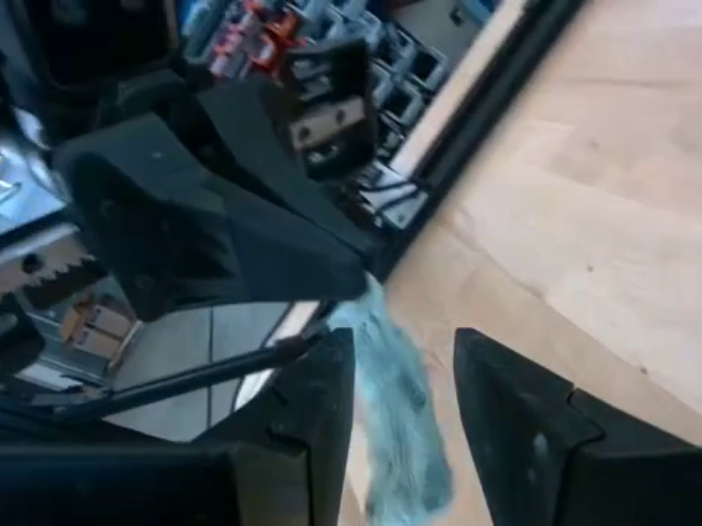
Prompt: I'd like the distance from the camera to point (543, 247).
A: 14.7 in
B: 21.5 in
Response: A: 14.7 in

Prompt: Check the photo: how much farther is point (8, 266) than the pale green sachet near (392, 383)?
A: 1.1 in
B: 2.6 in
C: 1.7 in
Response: A: 1.1 in

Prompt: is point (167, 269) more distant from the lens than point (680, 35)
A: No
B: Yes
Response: A: No

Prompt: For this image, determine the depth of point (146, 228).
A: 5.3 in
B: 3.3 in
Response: A: 5.3 in

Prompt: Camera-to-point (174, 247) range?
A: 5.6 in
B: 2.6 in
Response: A: 5.6 in

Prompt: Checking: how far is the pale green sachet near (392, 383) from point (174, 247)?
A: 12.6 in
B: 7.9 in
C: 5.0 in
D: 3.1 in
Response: D: 3.1 in

